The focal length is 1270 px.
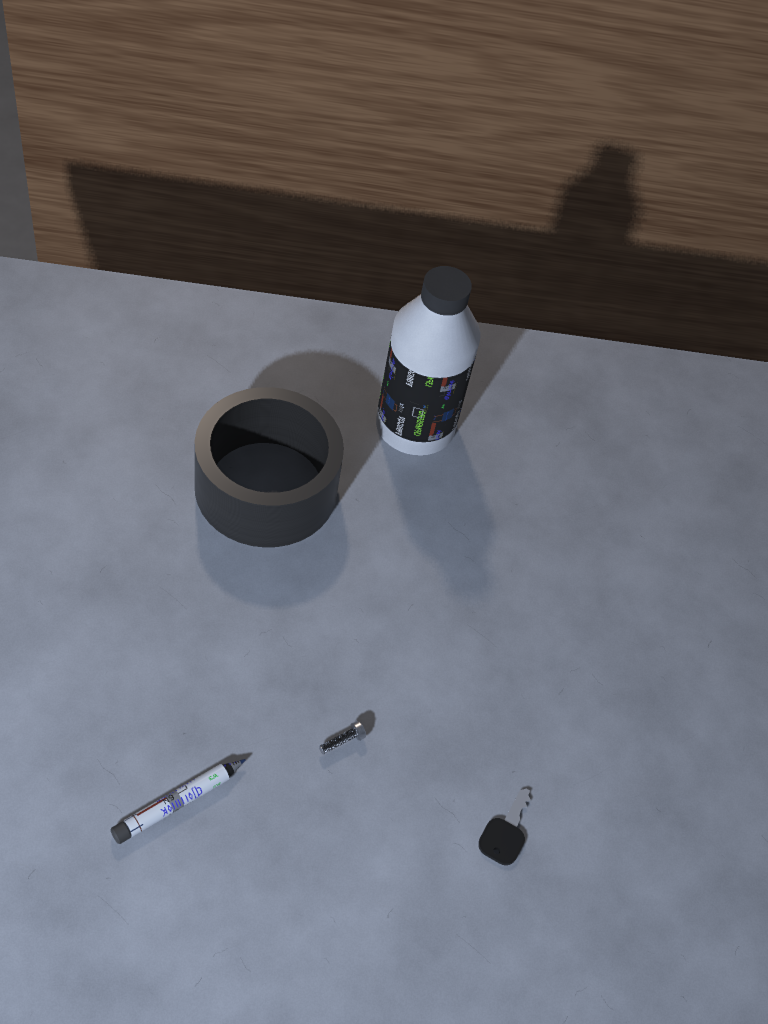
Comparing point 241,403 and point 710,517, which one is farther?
point 710,517

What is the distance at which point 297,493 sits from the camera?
0.797 meters

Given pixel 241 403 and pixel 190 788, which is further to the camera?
pixel 241 403

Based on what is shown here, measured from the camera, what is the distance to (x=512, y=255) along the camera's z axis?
1.338 metres

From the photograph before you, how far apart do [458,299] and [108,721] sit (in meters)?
0.329

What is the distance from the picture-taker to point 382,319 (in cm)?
95.6

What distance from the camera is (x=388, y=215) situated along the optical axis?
51.36 inches

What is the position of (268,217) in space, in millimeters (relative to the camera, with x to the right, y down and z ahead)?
(-120, -305, 1318)

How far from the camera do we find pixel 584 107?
1181 mm

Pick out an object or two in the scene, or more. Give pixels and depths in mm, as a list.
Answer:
- pen [174, 801]: 714 mm
- bolt [344, 737]: 750 mm

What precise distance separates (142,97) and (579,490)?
61.5cm

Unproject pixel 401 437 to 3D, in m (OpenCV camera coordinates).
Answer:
(0.012, -0.051, 0.875)

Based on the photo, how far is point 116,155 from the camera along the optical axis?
126.5 centimetres

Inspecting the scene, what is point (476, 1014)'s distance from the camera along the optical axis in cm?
67.8

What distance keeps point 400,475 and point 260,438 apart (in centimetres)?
9.9

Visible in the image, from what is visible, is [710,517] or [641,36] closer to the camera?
[710,517]

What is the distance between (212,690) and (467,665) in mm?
159

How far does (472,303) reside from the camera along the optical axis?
55.09 inches
